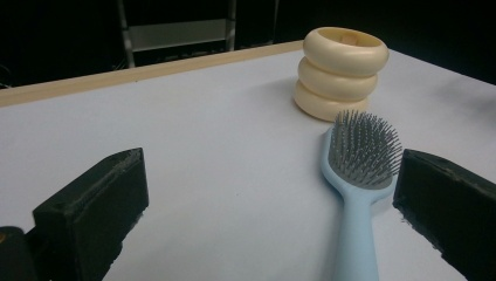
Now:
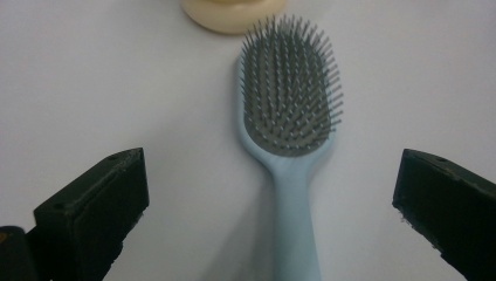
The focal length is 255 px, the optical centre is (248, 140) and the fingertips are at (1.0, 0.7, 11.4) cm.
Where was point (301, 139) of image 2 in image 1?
[368, 178]
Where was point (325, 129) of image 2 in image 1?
[388, 177]
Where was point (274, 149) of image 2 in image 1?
[347, 179]
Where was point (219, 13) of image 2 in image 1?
[318, 104]
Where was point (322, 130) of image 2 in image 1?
[385, 176]
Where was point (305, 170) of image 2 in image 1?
[370, 200]
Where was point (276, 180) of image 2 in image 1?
[346, 201]
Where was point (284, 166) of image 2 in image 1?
[354, 191]
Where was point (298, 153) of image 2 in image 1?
[366, 187]
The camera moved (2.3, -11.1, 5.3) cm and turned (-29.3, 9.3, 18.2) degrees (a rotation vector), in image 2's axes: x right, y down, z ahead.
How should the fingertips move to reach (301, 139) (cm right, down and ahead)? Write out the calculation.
Same point in image 1: (368, 178)
Lens distortion: small
Without the rotation = (368, 178) rotated by (29.3, -9.3, -18.2) degrees = (314, 11)
Parallax in y = 11 - 139 = -128 px
Pixels from centre = 11 - 140 = -129 px
Depth = (focal length * move down - pixels from centre * move ahead) / parallax = (255 * (-11.1) - (-129) * 5.3) / (-128) = (-2830.5 - (-683.7)) / (-128) = -2146.8 / (-128) = 16.8 cm
Right of the camera = (x - centre x) * depth / focal length = (301 - 248) * 16.8 / 255 = 3.5 cm
Down from the camera = (y - centre y) * depth / focal length = (139 - 140) * 16.8 / 255 = -0.1 cm
Offset = (right, down, depth) - fingertips = (3.5, -0.1, 16.8) - (1.0, 0.7, 11.4) = (2.5, -0.8, 5.4) cm
Would the fingertips close on that exact spot? no
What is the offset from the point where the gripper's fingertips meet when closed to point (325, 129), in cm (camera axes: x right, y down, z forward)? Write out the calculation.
Same point in image 1: (388, 177)
Lens distortion: small
Without the rotation = (388, 177) rotated by (29.3, -9.3, -18.2) degrees = (332, 4)
Parallax in y = 4 - 129 = -125 px
Pixels from centre = 4 - 140 = -136 px
Depth = (focal length * move down - pixels from centre * move ahead) / parallax = (255 * (-11.1) - (-136) * 5.3) / (-125) = (-2830.5 - (-720.8)) / (-125) = -2109.7 / (-125) = 16.9 cm
Right of the camera = (x - centre x) * depth / focal length = (325 - 248) * 16.9 / 255 = 5.1 cm
Down from the camera = (y - centre y) * depth / focal length = (129 - 140) * 16.9 / 255 = -0.7 cm
Offset = (right, down, depth) - fingertips = (5.1, -0.7, 16.9) - (1.0, 0.7, 11.4) = (4.1, -1.4, 5.5) cm
Would the fingertips close on that exact spot? no
